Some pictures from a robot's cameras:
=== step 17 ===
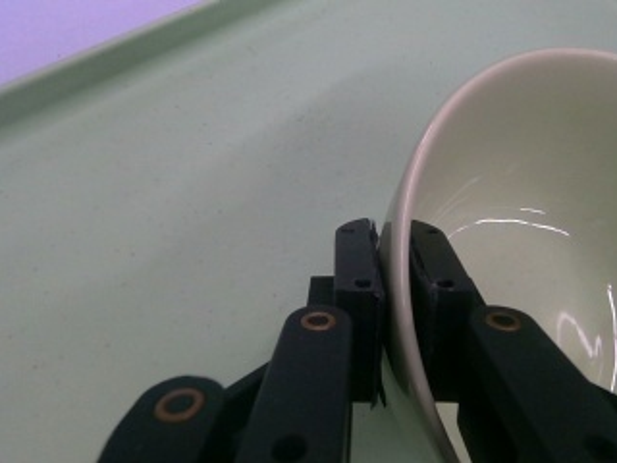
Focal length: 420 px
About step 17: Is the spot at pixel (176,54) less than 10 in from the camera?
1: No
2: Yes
2
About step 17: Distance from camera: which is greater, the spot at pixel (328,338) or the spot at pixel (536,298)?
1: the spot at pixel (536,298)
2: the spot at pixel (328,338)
1
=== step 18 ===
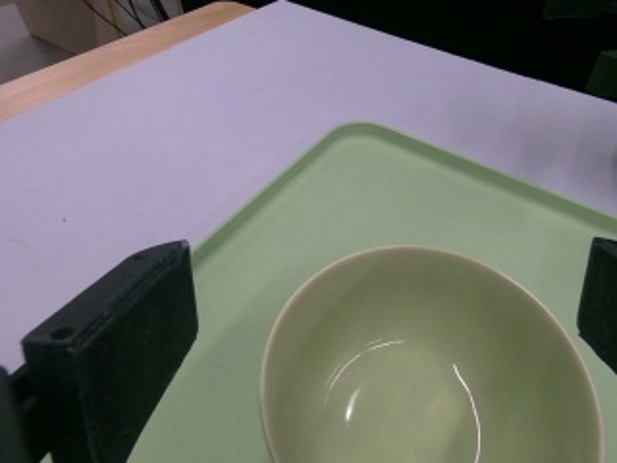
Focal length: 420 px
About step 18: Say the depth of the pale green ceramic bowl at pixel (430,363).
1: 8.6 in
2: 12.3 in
1
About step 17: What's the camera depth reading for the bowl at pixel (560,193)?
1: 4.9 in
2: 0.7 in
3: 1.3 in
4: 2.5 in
1
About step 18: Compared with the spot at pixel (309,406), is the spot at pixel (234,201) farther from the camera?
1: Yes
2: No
1
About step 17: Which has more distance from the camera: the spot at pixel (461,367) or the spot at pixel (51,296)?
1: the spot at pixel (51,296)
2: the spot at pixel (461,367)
1
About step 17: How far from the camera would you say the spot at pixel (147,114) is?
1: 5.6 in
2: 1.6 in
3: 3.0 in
1
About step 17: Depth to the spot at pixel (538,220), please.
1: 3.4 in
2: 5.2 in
2
